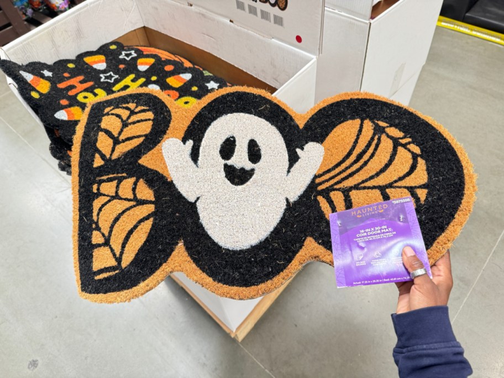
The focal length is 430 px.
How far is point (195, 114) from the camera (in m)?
0.907
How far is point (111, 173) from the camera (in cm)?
85.3
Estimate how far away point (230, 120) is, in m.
0.890
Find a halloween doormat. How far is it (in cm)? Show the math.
Position in the image: (246, 186)
Opposite edges: (74, 205), (467, 158)
Span in pixels = √((467 − 74)² + (205 − 158)²) = 396 px
Physical span ≈ 75.2 cm
Depth = focal length × physical span ÷ span in pixels = 430 × 75.2 ÷ 396 = 81.7 cm
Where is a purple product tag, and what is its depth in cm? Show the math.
Position in the image: (375, 243)
Opposite edges: (334, 265), (417, 219)
Span in pixels = √((417 − 334)² + (265 − 219)²) = 95 px
Physical span ≈ 16.0 cm
Depth = focal length × physical span ÷ span in pixels = 430 × 16.0 ÷ 95 = 72.4 cm
